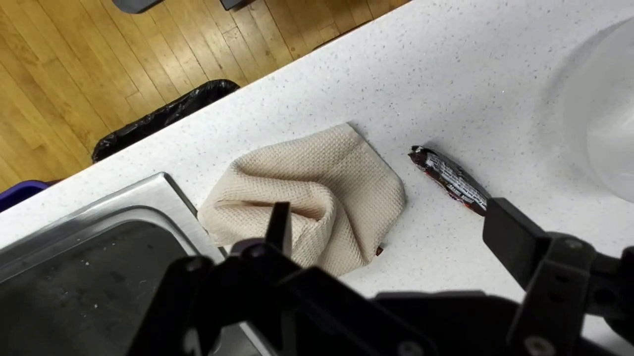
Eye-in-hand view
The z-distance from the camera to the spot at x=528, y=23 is 15.0 in.
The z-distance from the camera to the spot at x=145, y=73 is 54.1 in.
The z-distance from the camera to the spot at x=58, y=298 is 20.8 in.
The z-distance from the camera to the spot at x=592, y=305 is 4.5 in.
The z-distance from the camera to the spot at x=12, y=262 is 19.0 in.
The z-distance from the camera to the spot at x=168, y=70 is 54.0 in.
